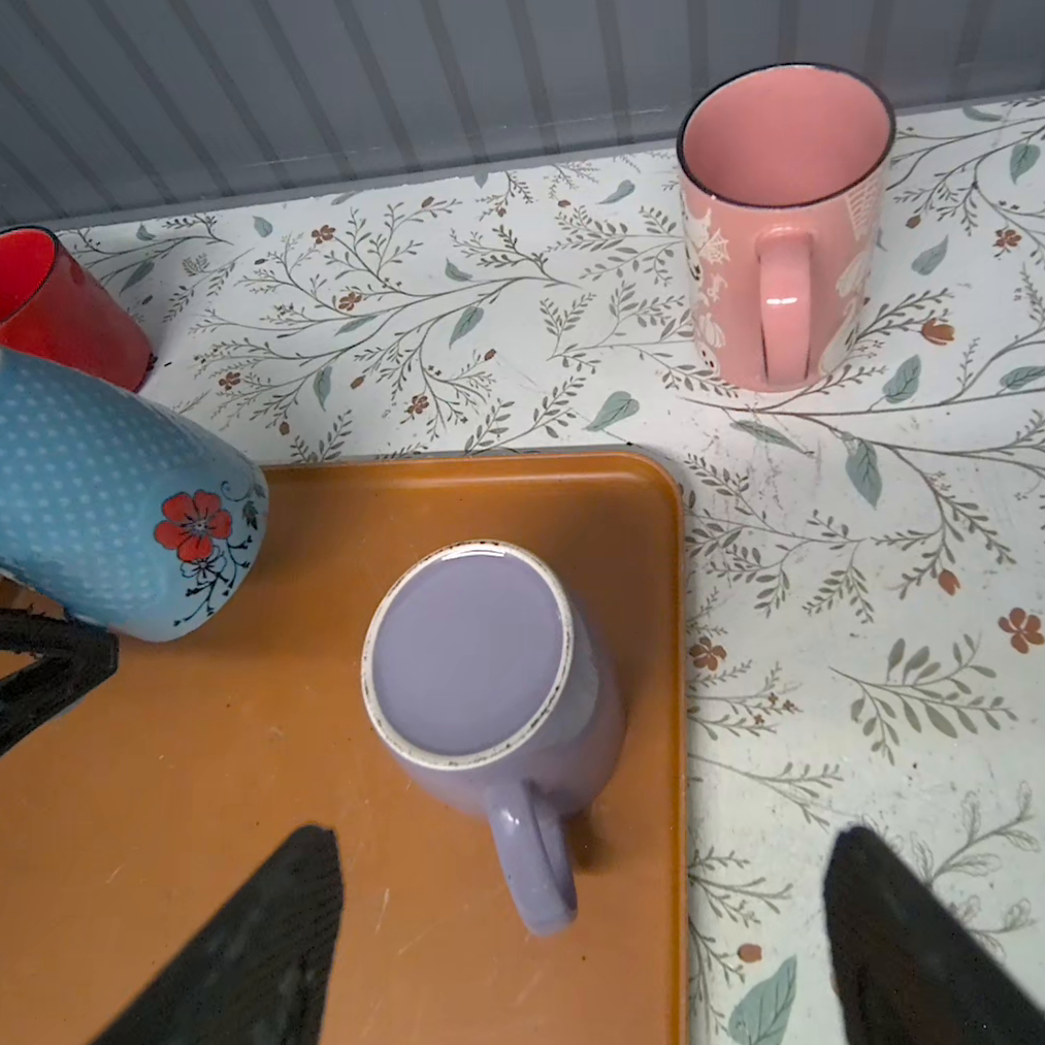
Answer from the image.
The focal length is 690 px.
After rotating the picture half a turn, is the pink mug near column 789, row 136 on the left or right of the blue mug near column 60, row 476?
left

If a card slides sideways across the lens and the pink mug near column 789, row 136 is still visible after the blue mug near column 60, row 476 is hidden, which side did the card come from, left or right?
left

